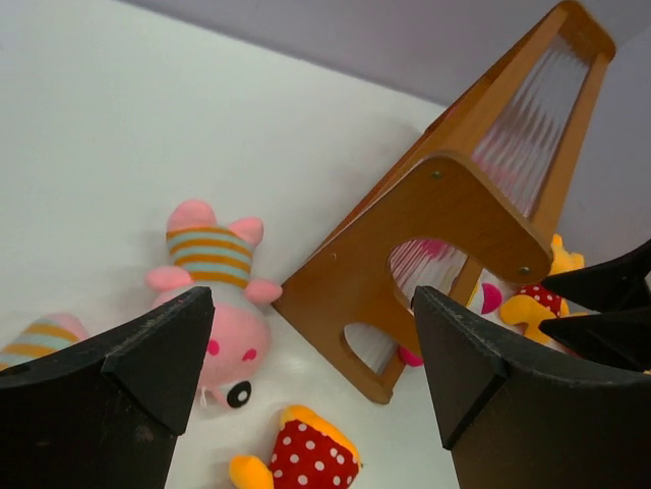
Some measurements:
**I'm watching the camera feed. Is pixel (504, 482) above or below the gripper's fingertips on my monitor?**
below

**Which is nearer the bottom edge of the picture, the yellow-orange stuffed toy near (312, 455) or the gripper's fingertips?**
the yellow-orange stuffed toy near (312, 455)

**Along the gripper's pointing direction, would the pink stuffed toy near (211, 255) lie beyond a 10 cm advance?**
yes

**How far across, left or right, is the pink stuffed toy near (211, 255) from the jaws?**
111 mm to the left

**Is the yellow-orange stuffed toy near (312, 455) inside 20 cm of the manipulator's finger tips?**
no

